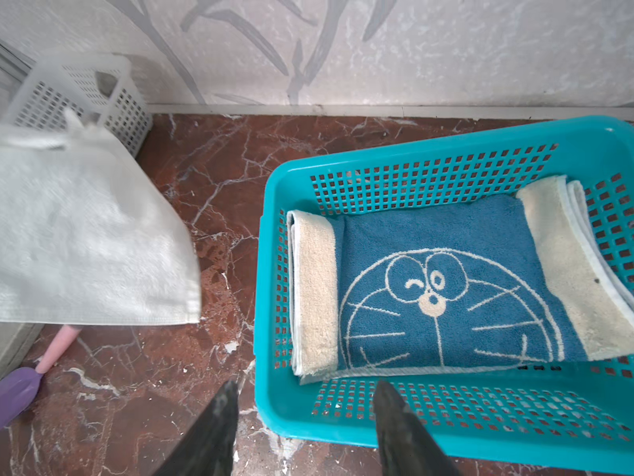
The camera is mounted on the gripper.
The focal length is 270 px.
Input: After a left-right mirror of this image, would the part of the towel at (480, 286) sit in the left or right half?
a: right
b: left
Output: b
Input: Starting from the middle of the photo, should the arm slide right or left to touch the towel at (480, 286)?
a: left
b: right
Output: b
